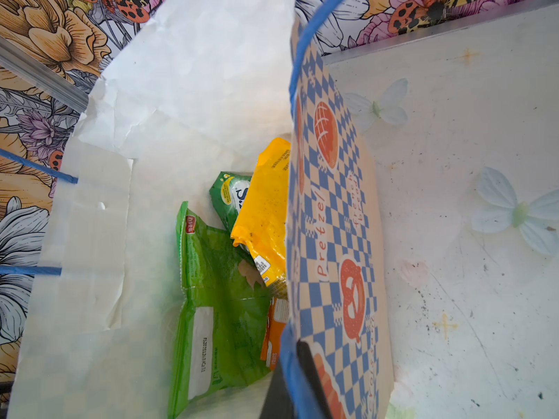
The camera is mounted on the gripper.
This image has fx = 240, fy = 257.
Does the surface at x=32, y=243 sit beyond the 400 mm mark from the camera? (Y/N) Y
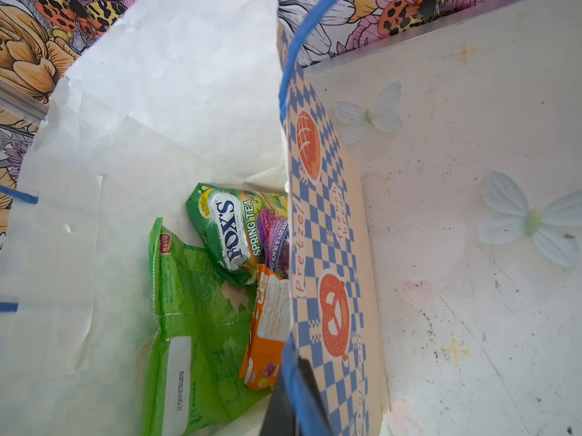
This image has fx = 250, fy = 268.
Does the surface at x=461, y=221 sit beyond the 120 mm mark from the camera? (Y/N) Y
